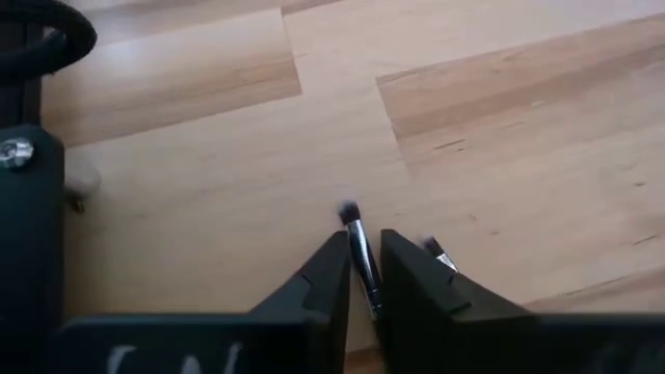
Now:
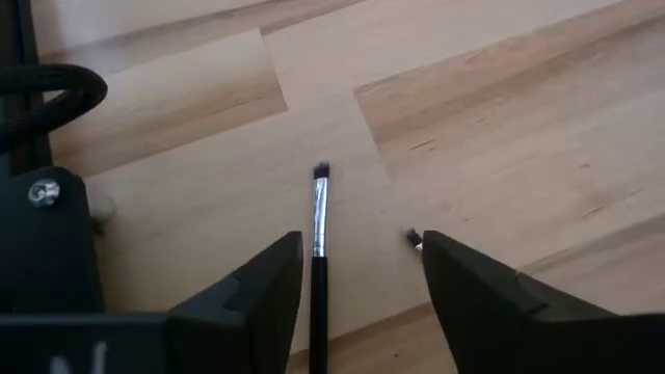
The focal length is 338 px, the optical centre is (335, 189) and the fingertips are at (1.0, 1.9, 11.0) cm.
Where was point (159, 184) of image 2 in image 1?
[153, 161]
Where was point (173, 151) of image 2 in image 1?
[171, 127]
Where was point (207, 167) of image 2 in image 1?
[210, 146]
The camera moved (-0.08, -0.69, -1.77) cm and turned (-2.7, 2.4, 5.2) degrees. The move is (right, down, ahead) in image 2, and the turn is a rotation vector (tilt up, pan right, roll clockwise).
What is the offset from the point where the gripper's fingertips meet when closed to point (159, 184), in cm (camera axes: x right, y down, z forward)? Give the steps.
Match in image 1: (153, 161)
Lens distortion: small
Without the rotation = (153, 161) rotated by (2.7, -2.4, -5.2) degrees = (131, 162)
Parallax in x = 131 - 159 = -28 px
Pixels from centre = 131 - 335 = -204 px
Depth = (focal length × move right - pixels from centre × move ahead) / parallax = (338 × (-0.08) - (-204) × (-1.77)) / (-28) = (-27.04 - 361.08) / (-28) = -388.12 / (-28) = 13.9 cm
Right of the camera = (x - centre x) × depth / focal length = (159 - 335) × 13.9 / 338 = -7.2 cm
Down from the camera = (y - centre y) × depth / focal length = (184 - 189) × 13.9 / 338 = -0.2 cm
Offset = (right, down, depth) - fingertips = (-7.2, -0.2, 13.9) - (1.0, 1.9, 11.0) = (-8.2, -2.1, 2.9) cm
Would closing now pinch that exact spot? no
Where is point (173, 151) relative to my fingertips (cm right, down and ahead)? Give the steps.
Match in image 1: (171, 127)
Lens distortion: small
Without the rotation = (171, 127) rotated by (2.7, -2.4, -5.2) degrees = (146, 125)
Parallax in x = 146 - 173 = -27 px
Pixels from centre = 146 - 335 = -189 px
Depth = (focal length × move right - pixels from centre × move ahead) / parallax = (338 × (-0.08) - (-189) × (-1.77)) / (-27) = (-27.04 - 334.53) / (-27) = -361.57 / (-27) = 13.4 cm
Right of the camera = (x - centre x) × depth / focal length = (173 - 335) × 13.4 / 338 = -6.4 cm
Down from the camera = (y - centre y) × depth / focal length = (151 - 189) × 13.4 / 338 = -1.5 cm
Offset = (right, down, depth) - fingertips = (-6.4, -1.5, 13.4) - (1.0, 1.9, 11.0) = (-7.4, -3.4, 2.4) cm
Would closing now pinch that exact spot? no
